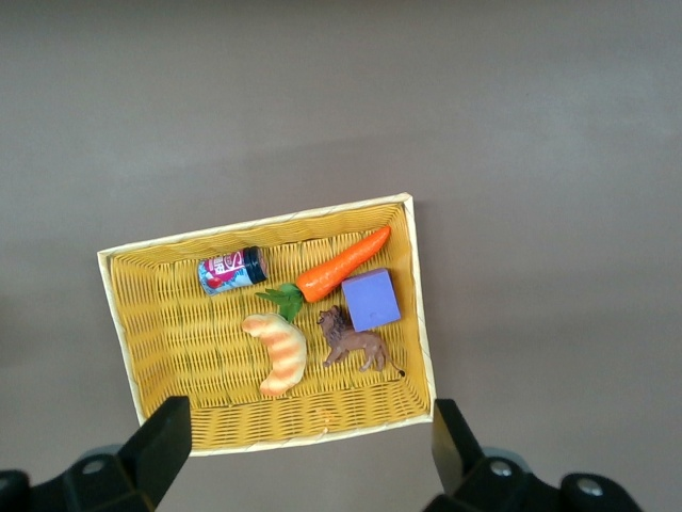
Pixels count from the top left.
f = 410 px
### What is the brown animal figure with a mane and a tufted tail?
A toy lion

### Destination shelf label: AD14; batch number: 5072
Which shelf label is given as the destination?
AD14

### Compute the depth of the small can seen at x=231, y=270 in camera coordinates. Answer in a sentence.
Its depth is about 515 millimeters.

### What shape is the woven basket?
Rectangular

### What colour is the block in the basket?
The block is purple.

